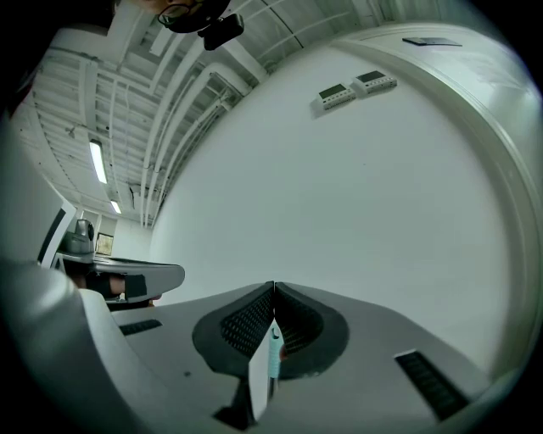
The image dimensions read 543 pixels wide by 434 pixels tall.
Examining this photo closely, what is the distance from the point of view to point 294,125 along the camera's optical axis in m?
0.30

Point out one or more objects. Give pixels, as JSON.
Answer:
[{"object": "mop", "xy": [273, 347]}]

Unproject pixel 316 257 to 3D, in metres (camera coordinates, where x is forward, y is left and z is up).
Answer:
(0.184, -0.064, -0.061)

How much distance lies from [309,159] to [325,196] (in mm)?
91

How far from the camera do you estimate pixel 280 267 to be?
0.707 ft

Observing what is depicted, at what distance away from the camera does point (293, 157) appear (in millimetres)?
269

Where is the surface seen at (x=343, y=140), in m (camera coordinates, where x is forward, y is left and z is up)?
(0.205, -0.132, 0.147)

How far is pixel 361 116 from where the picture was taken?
0.19 meters

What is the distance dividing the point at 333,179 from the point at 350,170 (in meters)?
0.03

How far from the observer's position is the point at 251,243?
0.27 metres

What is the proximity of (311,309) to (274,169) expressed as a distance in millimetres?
285

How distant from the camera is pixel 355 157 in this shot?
18.4 centimetres

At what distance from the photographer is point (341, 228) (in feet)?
0.57

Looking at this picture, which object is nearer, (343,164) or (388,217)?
(388,217)

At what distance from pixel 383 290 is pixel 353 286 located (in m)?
0.04

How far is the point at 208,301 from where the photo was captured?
0.06m

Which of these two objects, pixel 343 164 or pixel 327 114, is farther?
pixel 327 114

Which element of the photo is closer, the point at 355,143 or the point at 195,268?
the point at 355,143
